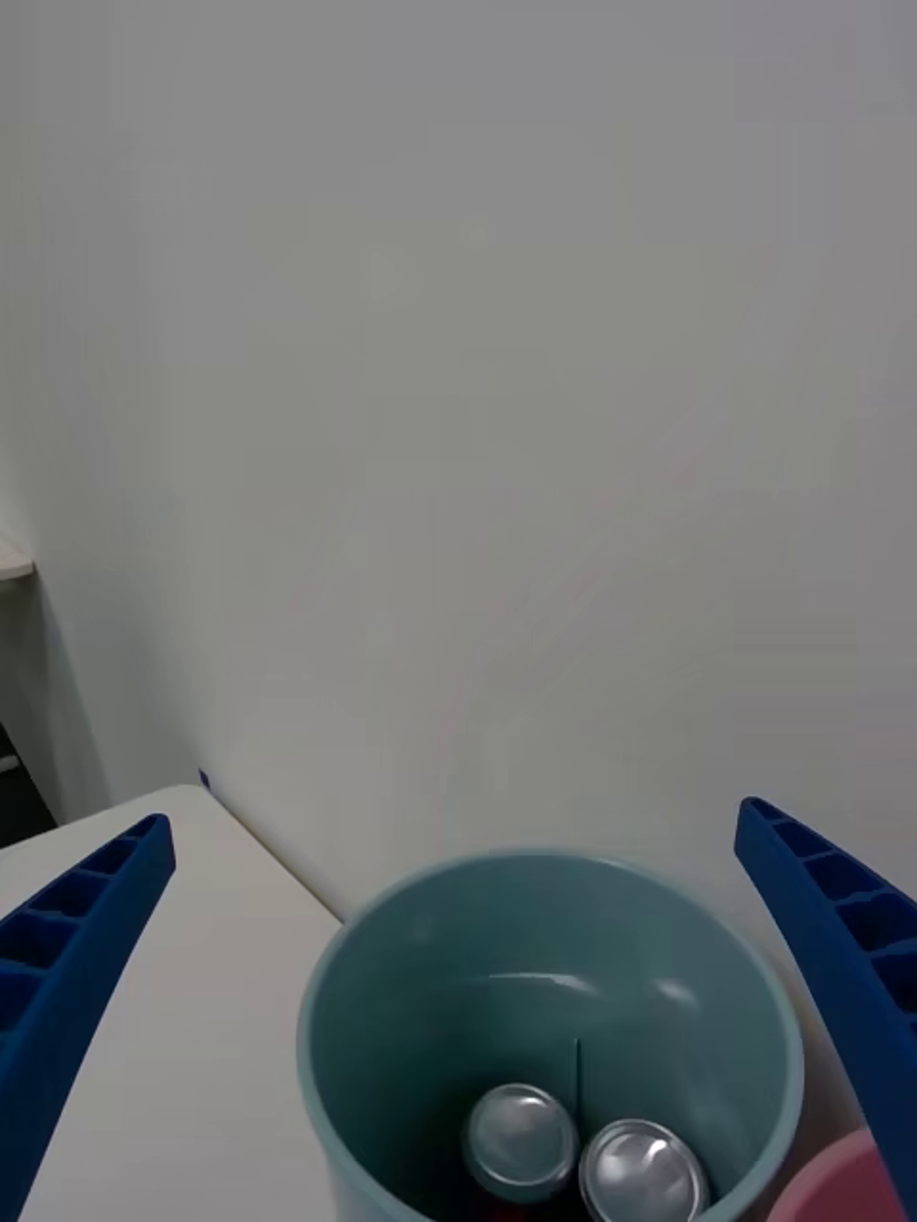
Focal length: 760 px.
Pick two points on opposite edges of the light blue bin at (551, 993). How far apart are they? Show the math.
True span ~ 16.1 cm
Edge pixels: (308, 1037), (799, 1037)
Span in the image = 799 - 308 = 491 px
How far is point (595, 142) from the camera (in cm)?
27.1
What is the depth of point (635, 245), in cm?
26.9
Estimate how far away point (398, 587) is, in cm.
44.8
